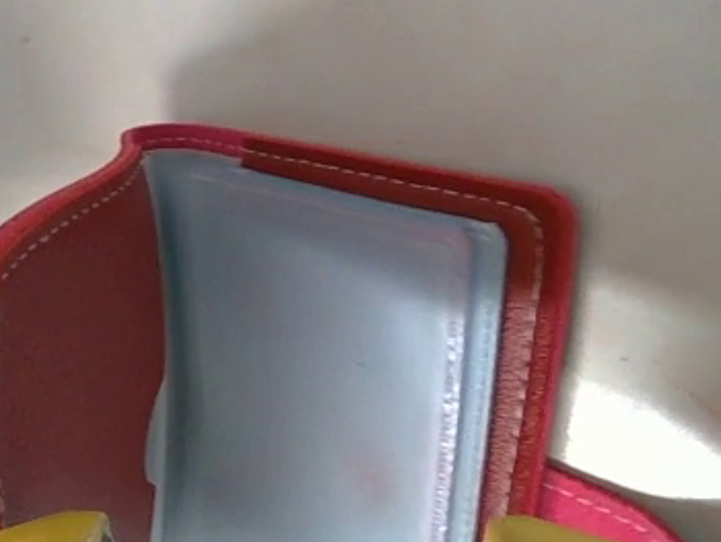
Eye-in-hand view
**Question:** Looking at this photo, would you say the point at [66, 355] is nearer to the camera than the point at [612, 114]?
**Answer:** No.

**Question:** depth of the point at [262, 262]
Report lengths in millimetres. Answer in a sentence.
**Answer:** That's 137 millimetres.

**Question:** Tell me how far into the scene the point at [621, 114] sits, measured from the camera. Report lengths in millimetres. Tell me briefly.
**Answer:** Somewhere near 104 millimetres.

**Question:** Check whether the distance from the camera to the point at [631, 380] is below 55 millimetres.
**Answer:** No.

